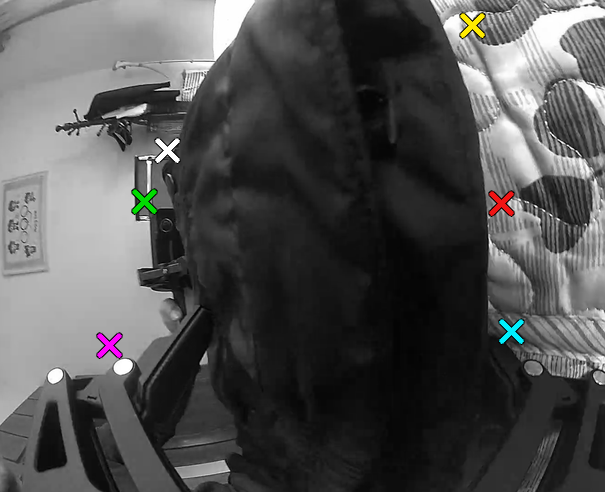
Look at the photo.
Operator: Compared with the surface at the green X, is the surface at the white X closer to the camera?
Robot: no
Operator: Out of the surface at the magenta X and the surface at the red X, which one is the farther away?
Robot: the surface at the magenta X
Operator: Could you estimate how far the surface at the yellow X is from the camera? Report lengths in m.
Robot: 0.055 metres
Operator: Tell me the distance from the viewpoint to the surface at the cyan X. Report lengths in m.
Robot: 0.074 metres
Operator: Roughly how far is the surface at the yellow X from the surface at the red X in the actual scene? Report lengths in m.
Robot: 0.059 metres
